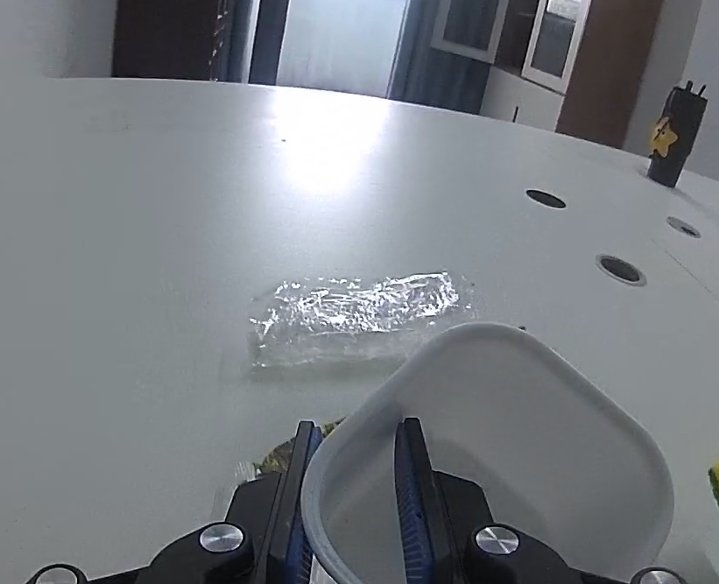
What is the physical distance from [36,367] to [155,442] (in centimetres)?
9.5

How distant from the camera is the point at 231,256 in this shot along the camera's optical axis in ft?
1.39

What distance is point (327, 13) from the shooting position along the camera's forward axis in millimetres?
3123

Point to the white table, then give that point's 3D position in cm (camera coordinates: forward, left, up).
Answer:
[0,256], at (36.0, 28.6, 3.0)

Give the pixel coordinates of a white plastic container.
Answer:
(517,423)

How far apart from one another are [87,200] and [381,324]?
32.3 centimetres

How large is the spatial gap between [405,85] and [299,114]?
2.59m

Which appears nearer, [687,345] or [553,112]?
[687,345]

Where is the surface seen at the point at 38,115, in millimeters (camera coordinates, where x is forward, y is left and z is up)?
(693, 492, 277)

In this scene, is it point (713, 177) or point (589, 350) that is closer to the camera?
point (589, 350)

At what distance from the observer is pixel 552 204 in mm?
703

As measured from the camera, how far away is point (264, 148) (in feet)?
2.19

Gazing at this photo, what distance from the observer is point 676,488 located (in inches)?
11.14

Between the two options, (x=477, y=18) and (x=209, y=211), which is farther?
(x=477, y=18)

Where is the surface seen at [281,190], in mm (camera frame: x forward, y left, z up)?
(557, 82, 107)

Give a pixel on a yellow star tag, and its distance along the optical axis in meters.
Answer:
(660, 137), 0.972 meters

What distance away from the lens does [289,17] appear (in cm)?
312.0

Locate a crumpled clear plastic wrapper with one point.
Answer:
[363, 313]

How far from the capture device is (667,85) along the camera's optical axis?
205.3 centimetres

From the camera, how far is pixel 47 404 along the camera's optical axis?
0.25 m

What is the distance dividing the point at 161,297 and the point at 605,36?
2.45 metres
